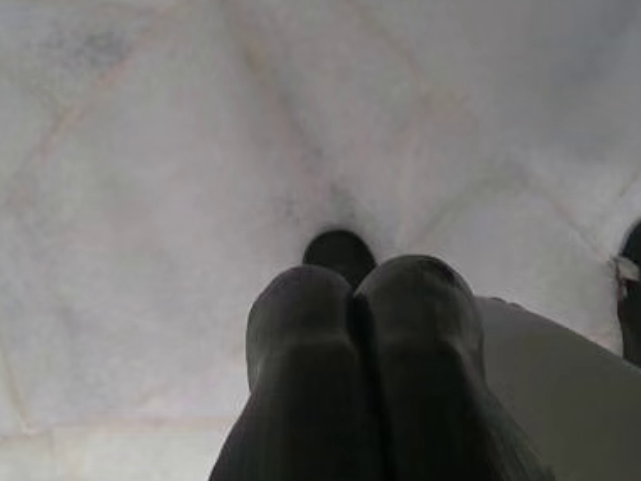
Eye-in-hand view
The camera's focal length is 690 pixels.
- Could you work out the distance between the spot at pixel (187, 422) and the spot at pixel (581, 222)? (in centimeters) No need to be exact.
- 38 cm
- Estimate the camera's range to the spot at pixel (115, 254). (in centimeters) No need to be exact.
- 59 cm
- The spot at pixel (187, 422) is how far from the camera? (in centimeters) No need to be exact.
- 60 cm
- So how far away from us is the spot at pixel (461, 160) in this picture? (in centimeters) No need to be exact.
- 59 cm
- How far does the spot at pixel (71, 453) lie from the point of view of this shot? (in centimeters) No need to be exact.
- 60 cm
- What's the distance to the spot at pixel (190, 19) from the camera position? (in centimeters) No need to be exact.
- 58 cm
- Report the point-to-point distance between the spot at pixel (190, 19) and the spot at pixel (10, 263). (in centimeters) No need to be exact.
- 26 cm
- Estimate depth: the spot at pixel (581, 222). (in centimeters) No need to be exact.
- 59 cm
